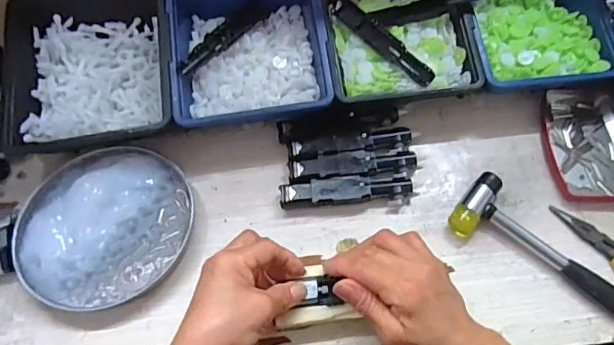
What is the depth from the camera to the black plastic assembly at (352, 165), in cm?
45.0
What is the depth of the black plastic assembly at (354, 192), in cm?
43.9
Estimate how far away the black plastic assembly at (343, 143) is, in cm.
46.1
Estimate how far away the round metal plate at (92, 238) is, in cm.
41.4
